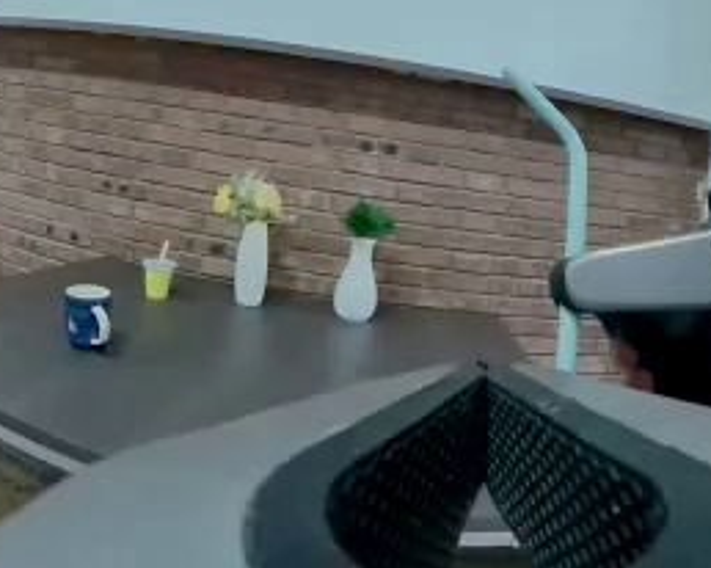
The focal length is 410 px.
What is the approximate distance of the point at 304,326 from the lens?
100.1cm

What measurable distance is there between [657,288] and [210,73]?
1.34 m

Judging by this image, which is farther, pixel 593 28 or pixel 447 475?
pixel 593 28

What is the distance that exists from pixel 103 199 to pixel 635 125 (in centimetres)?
171.6

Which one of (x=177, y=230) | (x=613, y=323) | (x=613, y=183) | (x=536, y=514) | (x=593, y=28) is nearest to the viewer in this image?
(x=536, y=514)

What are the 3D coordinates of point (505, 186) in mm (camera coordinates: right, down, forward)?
(431, -277, 1138)

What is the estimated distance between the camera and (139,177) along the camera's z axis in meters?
1.27

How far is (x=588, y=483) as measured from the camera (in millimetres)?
75

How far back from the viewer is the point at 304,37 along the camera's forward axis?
99.4 centimetres

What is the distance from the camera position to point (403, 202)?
118.5cm

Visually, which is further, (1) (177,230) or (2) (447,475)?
(1) (177,230)

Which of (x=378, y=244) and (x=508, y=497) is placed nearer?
(x=508, y=497)

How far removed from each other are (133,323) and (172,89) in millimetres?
749

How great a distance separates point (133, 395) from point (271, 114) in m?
0.86

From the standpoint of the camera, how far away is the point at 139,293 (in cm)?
105.0

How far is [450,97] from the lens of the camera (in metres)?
1.11

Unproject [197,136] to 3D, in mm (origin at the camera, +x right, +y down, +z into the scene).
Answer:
(-491, -414, 1225)

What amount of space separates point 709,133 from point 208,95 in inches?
65.51

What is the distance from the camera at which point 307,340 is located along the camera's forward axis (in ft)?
3.02

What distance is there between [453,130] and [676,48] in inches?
29.79

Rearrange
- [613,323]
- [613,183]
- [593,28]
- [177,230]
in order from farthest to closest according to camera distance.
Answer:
1. [177,230]
2. [613,183]
3. [593,28]
4. [613,323]

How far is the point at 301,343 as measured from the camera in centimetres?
90.4

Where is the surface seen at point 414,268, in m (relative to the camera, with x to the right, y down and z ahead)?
(0.168, -0.041, 1.219)
